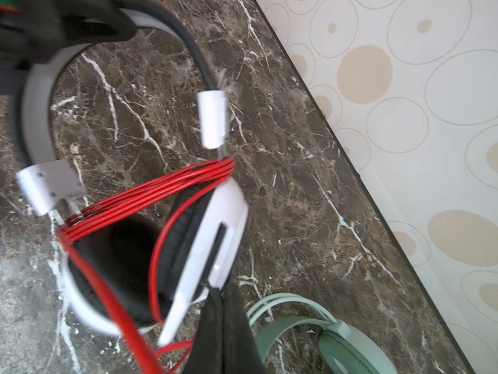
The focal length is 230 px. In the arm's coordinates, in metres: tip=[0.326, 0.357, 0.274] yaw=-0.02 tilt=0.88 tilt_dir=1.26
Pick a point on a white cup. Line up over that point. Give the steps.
White cup: at (226, 209)
Going straight down, the gripper lands at: (193, 285)
Error right in the picture ≈ 0.018 m
Error up in the picture ≈ 0.043 m
Picture right, in the arm's axes = (cos(yaw), sin(yaw)) = (cos(-0.02), sin(-0.02)) = (1.000, -0.020)
Picture up, in the arm's axes = (-sin(yaw), cos(yaw)) = (0.020, 1.000)
Move = error right * picture right + error up * picture up = 0.018 * (1.000, -0.020) + 0.043 * (0.020, 1.000) = (0.019, 0.043) m
New position = tip + move = (0.326, 0.357) + (0.019, 0.043) = (0.345, 0.400) m
Length of the move = sqrt(0.019^2 + 0.043^2) = 0.047 m
Lined up already (within 0.02 m)? 0.047 >= 0.02, so no
